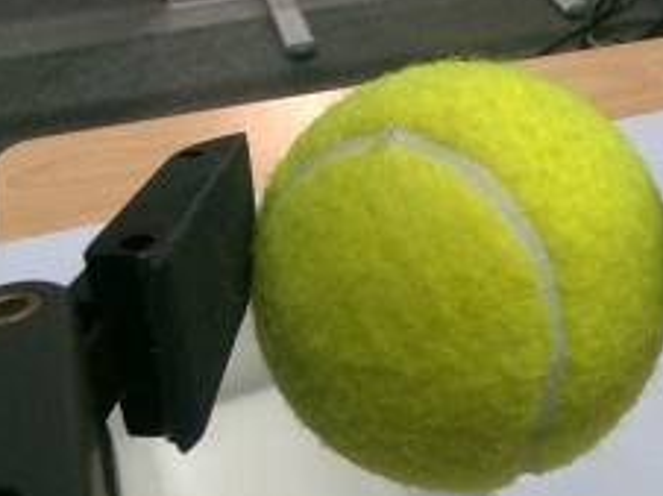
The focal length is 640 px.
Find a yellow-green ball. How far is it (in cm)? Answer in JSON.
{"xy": [464, 271], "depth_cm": 8.3}
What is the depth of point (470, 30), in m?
1.720
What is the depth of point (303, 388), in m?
0.097
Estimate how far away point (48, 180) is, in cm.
36.9
